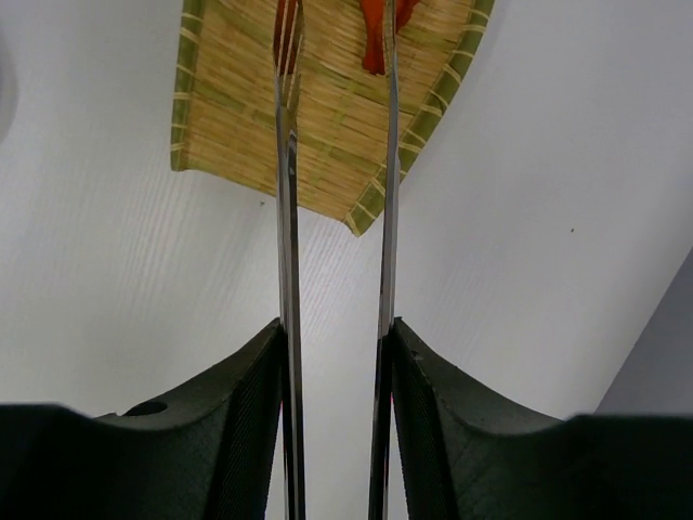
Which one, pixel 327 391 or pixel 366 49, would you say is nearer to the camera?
pixel 366 49

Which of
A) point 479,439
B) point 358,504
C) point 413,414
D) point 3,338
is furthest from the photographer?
point 358,504

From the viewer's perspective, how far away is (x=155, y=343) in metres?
0.306

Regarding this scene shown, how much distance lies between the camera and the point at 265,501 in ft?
0.316

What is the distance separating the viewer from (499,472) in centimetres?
4.8

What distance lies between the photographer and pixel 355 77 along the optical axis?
27.2 cm

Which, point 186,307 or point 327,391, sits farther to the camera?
point 327,391

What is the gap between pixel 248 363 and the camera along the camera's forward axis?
0.096 metres

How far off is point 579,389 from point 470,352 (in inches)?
4.92

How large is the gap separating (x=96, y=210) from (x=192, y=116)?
0.094 metres

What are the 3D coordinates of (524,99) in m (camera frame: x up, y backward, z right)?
(0.120, -0.306, 0.130)

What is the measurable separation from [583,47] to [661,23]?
0.064 metres

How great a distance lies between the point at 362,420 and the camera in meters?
0.357

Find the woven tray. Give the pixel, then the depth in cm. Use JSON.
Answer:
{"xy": [249, 118], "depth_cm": 25.7}

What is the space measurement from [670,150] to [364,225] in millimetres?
268

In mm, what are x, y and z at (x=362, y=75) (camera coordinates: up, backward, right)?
(121, -272, 10)

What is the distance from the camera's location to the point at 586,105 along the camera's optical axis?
12.44 inches

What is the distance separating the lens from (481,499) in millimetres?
54
